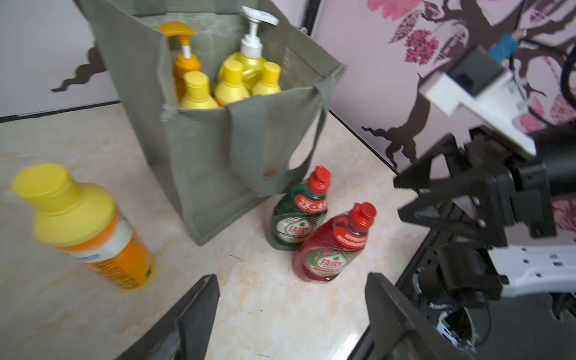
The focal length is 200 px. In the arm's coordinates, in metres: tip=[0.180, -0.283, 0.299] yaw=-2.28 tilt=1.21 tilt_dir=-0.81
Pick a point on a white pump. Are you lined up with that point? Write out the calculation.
White pump: at (250, 44)
Going straight down, the gripper lands at: (243, 338)
Offset right in the picture ≈ -0.061 m (measured in the arm's xy plane; from this camera angle, the point appears right of the landing spot)
Offset up in the picture ≈ 0.360 m
Picture right, in the arm's axes = (cos(yaw), sin(yaw)) = (cos(-2.28), sin(-2.28)) = (-0.651, -0.759)
Picture up, in the arm's axes = (-sin(yaw), cos(yaw)) = (0.759, -0.651)
Move = offset right × picture right + offset up × picture up = -0.061 × (-0.651, -0.759) + 0.360 × (0.759, -0.651) = (0.313, -0.188) m
Target = tip + move = (0.180, -0.283) + (0.313, -0.188) = (0.493, -0.471) m
Length of the move = √(0.313² + (-0.188)²) = 0.365 m
Lined up (within 0.02 m)? 0.365 ≥ 0.02, so no
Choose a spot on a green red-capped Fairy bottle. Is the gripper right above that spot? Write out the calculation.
Green red-capped Fairy bottle: at (298, 215)
Going straight down, the gripper lands at: (243, 338)
Offset right in the picture ≈ 0.054 m
Offset up in the picture ≈ 0.132 m
Picture right, in the arm's axes = (cos(yaw), sin(yaw)) = (cos(-2.28), sin(-2.28)) = (-0.651, -0.759)
Picture up, in the arm's axes = (-sin(yaw), cos(yaw)) = (0.759, -0.651)
Move = offset right × picture right + offset up × picture up = 0.054 × (-0.651, -0.759) + 0.132 × (0.759, -0.651) = (0.065, -0.127) m
Target = tip + move = (0.180, -0.283) + (0.065, -0.127) = (0.245, -0.410) m
Length of the move = √(0.065² + (-0.127)²) = 0.143 m
Lined up (within 0.02 m)? 0.143 ≥ 0.02, so no
